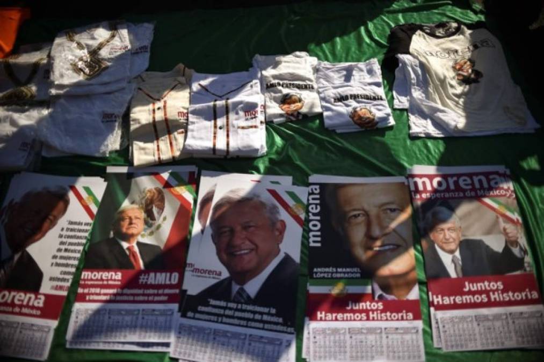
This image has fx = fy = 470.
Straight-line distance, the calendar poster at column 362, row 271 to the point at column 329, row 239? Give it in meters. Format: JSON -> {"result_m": 0.104}
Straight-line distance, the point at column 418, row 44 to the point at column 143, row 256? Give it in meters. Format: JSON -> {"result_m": 0.953}
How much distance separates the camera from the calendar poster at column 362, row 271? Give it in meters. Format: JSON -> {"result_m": 1.079}
